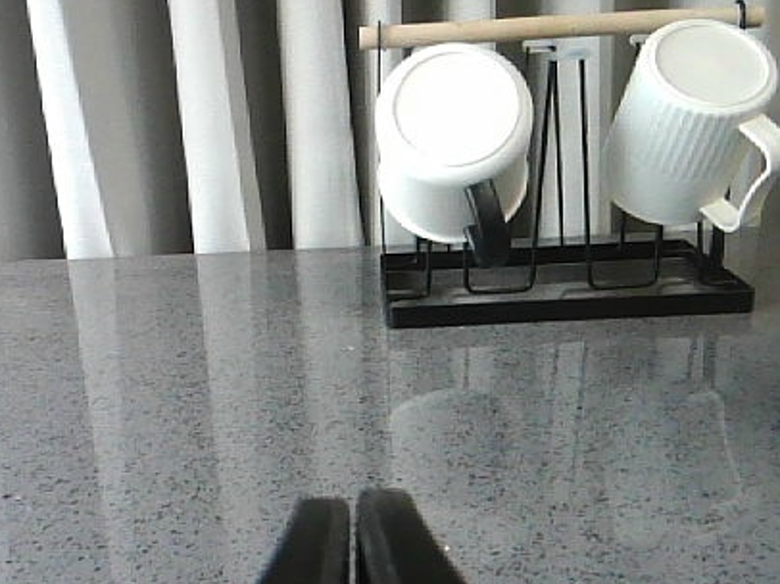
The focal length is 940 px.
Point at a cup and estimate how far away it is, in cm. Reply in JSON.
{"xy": [702, 87], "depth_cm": 50.9}
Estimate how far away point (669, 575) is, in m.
0.324
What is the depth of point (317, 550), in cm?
9.7
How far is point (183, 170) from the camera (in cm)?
78.8
